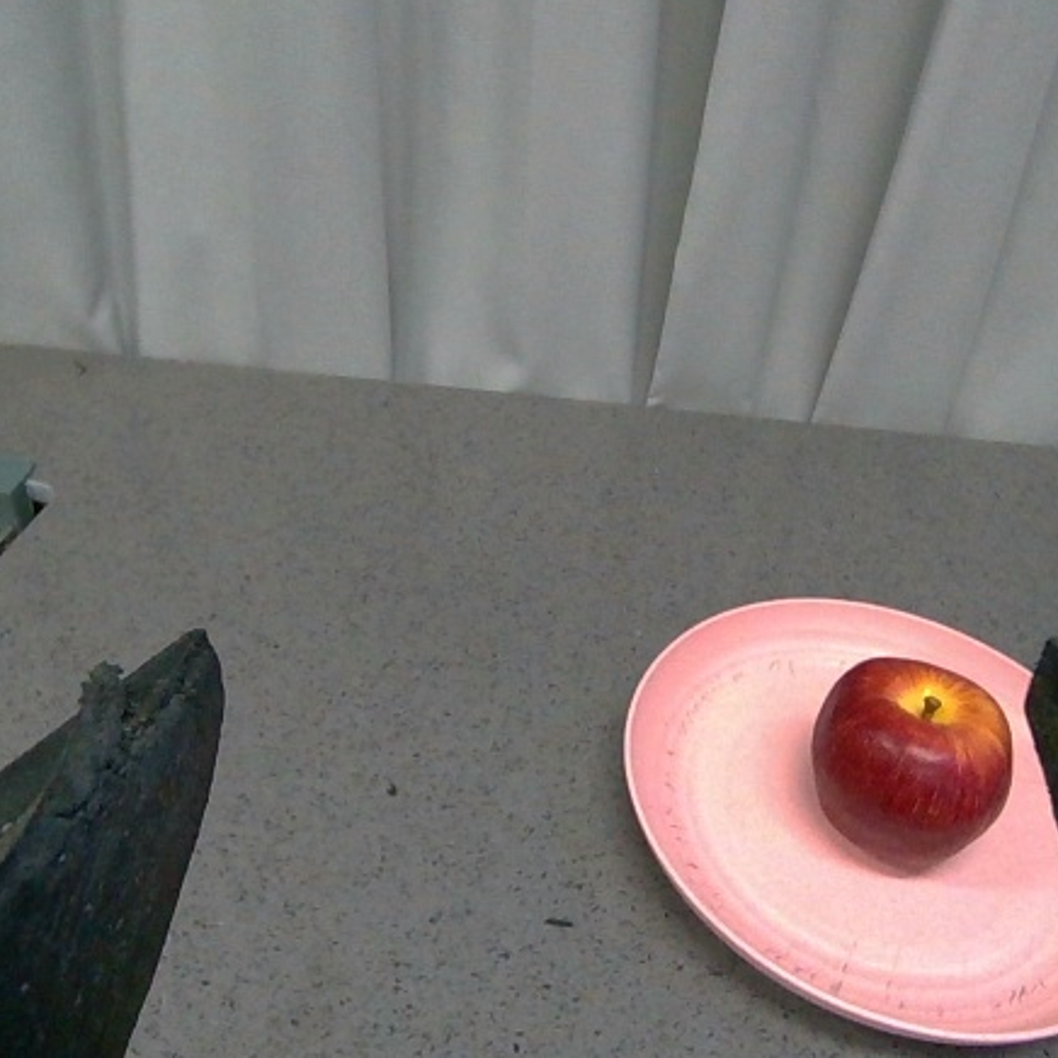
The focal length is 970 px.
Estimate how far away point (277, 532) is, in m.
0.590
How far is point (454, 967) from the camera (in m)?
0.366
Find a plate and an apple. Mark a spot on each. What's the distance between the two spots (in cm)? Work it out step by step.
Plate: pixel (969, 950), depth ≈ 38.0 cm
Apple: pixel (908, 748), depth ≈ 37.5 cm
Offset in the image plane ≈ 8.5 cm
Depth offset = 38.0 − 37.5 = 0.5 cm
Total distance = √(offset in the image plane² + depth offset²) = √(8.5² + 0.5²) = 8.5 cm
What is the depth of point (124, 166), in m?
0.694
